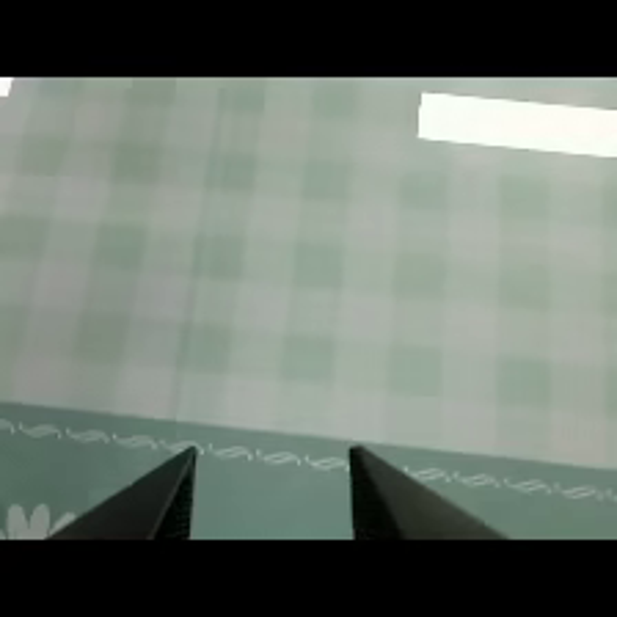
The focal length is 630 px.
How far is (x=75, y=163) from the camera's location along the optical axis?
53.2 cm

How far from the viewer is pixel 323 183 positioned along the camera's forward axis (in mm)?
529

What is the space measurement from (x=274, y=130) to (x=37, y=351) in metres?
0.268

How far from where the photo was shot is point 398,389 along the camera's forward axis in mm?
477

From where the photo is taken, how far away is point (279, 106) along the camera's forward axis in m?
0.544

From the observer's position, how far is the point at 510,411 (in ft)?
1.534

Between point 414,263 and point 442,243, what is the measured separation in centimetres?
2.9

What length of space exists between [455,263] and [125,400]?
0.926ft

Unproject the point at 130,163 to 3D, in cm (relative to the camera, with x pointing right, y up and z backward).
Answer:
(-11.6, 15.1, -53.4)

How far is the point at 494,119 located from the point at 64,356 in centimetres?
40.4

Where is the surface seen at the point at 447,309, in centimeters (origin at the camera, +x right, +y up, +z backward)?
(14.1, 2.6, -49.5)

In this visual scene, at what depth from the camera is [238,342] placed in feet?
1.616

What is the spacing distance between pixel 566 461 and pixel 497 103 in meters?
0.301

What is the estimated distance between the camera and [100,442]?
1.543ft

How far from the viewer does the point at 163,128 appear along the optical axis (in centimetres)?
54.3

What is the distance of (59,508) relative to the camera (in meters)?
0.457

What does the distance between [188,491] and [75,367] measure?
1.090 ft

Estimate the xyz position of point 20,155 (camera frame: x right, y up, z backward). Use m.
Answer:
(-0.208, 0.158, -0.533)
